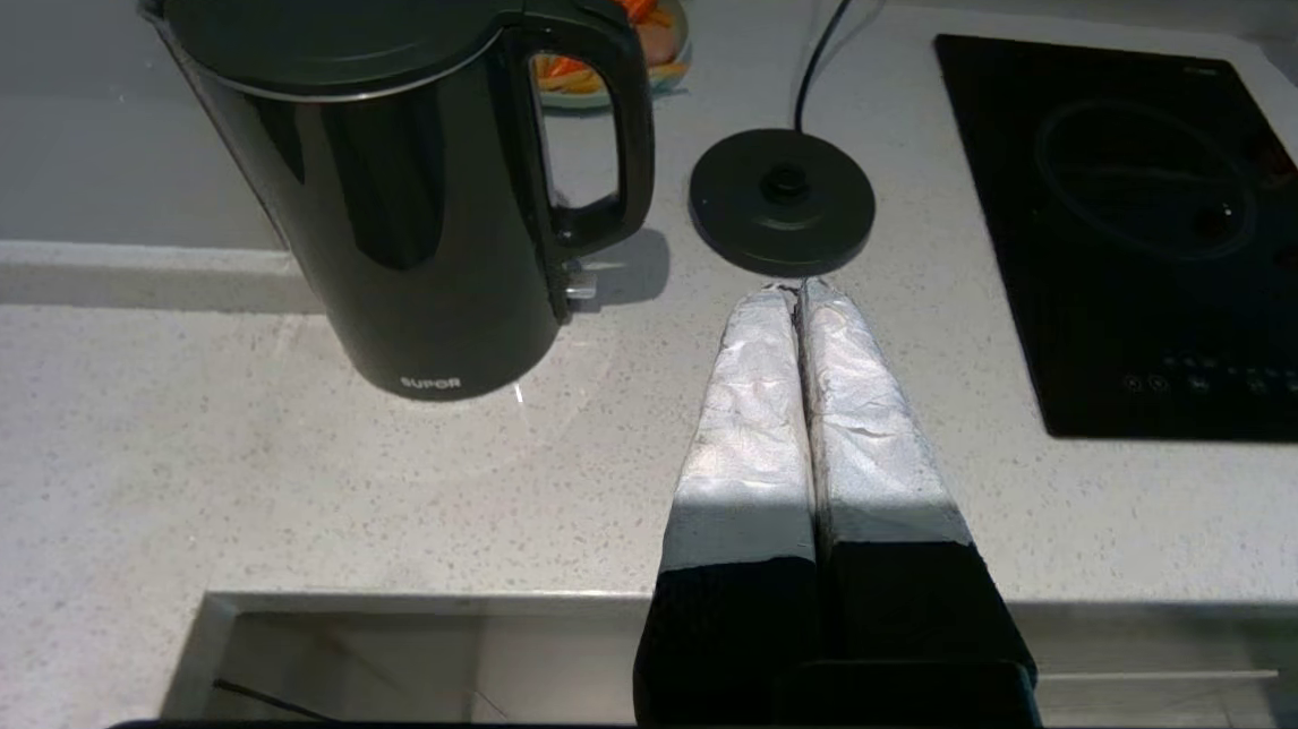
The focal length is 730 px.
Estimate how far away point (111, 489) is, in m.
0.390
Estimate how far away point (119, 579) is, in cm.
36.6
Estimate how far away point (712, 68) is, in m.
0.640
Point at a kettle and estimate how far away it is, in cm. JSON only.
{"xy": [355, 36], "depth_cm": 27.5}
